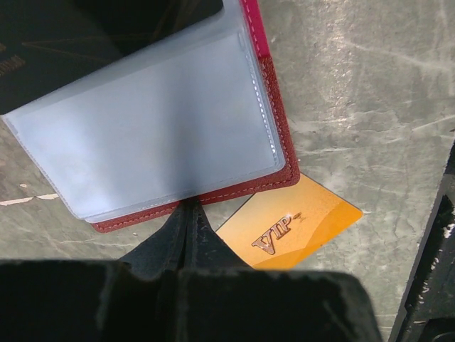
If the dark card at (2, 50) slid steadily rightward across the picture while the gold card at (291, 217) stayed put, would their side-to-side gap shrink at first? yes
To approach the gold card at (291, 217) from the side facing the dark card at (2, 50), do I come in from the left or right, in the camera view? left
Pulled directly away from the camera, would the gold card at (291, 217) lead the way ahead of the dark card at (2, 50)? yes
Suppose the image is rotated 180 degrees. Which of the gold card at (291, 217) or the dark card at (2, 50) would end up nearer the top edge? the gold card
